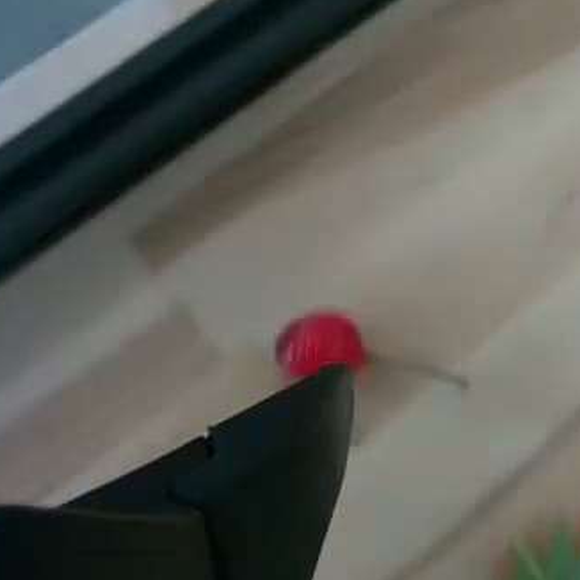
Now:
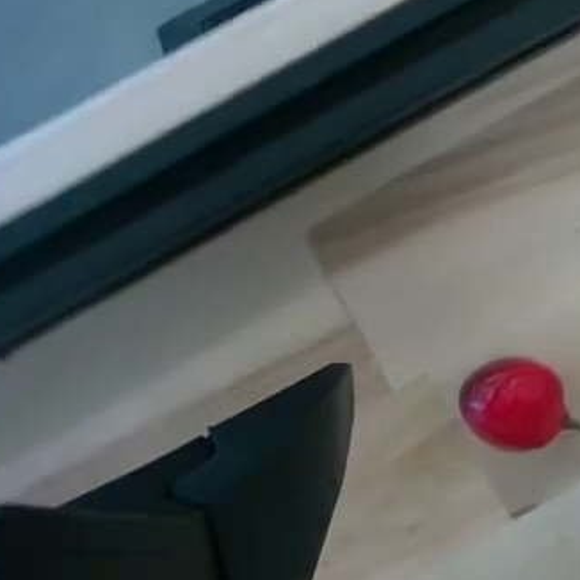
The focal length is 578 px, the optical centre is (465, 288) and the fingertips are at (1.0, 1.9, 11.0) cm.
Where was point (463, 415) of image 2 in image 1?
[280, 367]
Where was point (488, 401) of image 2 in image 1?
[298, 352]
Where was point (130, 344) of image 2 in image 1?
out of view
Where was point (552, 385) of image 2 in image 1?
[349, 330]
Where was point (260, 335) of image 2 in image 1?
[100, 330]
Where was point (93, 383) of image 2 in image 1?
out of view
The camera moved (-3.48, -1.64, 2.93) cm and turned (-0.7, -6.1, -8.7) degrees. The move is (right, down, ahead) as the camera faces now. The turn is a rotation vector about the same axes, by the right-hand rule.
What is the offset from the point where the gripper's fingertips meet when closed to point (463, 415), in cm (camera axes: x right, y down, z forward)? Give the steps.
In image 1: (280, 367)
Lens distortion: small
Corrected for the turn = (280, 367) rotated by (0.7, 6.1, 8.7) degrees = (337, 334)
Disparity in x = 337 - 463 = -126 px
Pixels from centre = 337 - 465 = -128 px
Depth = (focal length * move right - pixels from centre * move ahead) / disparity = (578 * (-3.48) - (-128) * 2.93) / (-126) = (-2011.44 - (-375.04)) / (-126) = -1636.4 / (-126) = 13.0 cm
Right of the camera = (x - centre x) * depth / focal length = (463 - 465) * 13.0 / 578 = 0.0 cm
Down from the camera = (y - centre y) * depth / focal length = (415 - 288) * 13.0 / 578 = 2.9 cm
Offset = (right, down, depth) - fingertips = (0.0, 2.9, 13.0) - (1.0, 1.9, 11.0) = (-1.0, 1.0, 2.0) cm
Is that point where the fingertips would close? no
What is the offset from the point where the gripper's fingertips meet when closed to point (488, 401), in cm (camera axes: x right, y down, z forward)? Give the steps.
In image 1: (298, 352)
Lens distortion: small
Corrected for the turn = (298, 352) rotated by (0.7, 6.1, 8.7) degrees = (356, 323)
Disparity in x = 356 - 488 = -132 px
Pixels from centre = 356 - 465 = -109 px
Depth = (focal length * move right - pixels from centre * move ahead) / disparity = (578 * (-3.48) - (-109) * 2.93) / (-132) = (-2011.44 - (-319.37)) / (-132) = -1692.07 / (-132) = 12.8 cm
Right of the camera = (x - centre x) * depth / focal length = (488 - 465) * 12.8 / 578 = 0.5 cm
Down from the camera = (y - centre y) * depth / focal length = (401 - 288) * 12.8 / 578 = 2.5 cm
Offset = (right, down, depth) - fingertips = (0.5, 2.5, 12.8) - (1.0, 1.9, 11.0) = (-0.5, 0.6, 1.8) cm
Is that point where the fingertips would close? no
